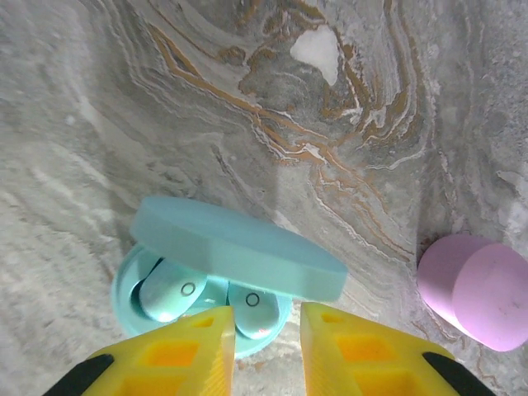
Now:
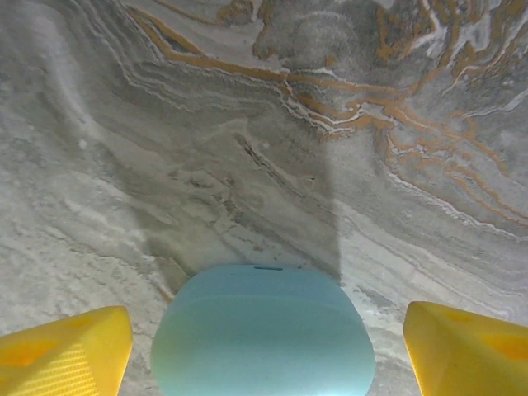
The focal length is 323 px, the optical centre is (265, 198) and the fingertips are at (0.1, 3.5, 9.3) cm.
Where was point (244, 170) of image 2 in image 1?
[212, 174]
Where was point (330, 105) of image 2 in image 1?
[285, 139]
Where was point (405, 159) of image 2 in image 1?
[328, 189]
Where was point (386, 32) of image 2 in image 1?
[328, 100]
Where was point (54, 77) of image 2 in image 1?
[61, 56]
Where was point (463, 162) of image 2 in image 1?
[363, 198]
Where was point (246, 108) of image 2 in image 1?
[224, 126]
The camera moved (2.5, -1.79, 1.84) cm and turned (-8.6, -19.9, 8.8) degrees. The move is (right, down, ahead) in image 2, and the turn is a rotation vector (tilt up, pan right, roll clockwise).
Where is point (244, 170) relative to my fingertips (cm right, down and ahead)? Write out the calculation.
In image 1: (212, 174)
Lens distortion: small
Without the rotation = (212, 174) rotated by (8.6, 19.9, -8.8) degrees = (318, 124)
Disparity in x = 318 − 244 = 74 px
Pixels from centre = 318 − 265 = 53 px
Depth = (focal length × move right − pixels from centre × move ahead) / disparity = (323 × 2.5 − 53 × 1.84) / 74 = (807.5 − 97.52) / 74 = 709.98 / 74 = 9.6 cm
Right of the camera = (x − centre x) × depth / focal length = (244 − 265) × 9.6 / 323 = -0.6 cm
Down from the camera = (y − centre y) × depth / focal length = (170 − 198) × 9.6 / 323 = -0.8 cm
Offset = (right, down, depth) − fingertips = (-0.6, -0.8, 9.6) − (0.1, 3.5, 9.3) = (-0.7, -4.3, 0.3) cm
Between the fingers? no
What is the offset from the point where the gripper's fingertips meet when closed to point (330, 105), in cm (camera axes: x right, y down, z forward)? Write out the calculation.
In image 1: (285, 139)
Lens distortion: small
Without the rotation = (285, 139) rotated by (8.6, 19.9, -8.8) degrees = (393, 67)
Disparity in x = 393 − 330 = 63 px
Pixels from centre = 393 − 265 = 128 px
Depth = (focal length × move right − pixels from centre × move ahead) / disparity = (323 × 2.5 − 128 × 1.84) / 63 = (807.5 − 235.52) / 63 = 571.98 / 63 = 9.1 cm
Right of the camera = (x − centre x) × depth / focal length = (330 − 265) × 9.1 / 323 = 1.8 cm
Down from the camera = (y − centre y) × depth / focal length = (105 − 198) × 9.1 / 323 = -2.6 cm
Offset = (right, down, depth) − fingertips = (1.8, -2.6, 9.1) − (0.1, 3.5, 9.3) = (1.7, -6.1, -0.2) cm
Between the fingers? no
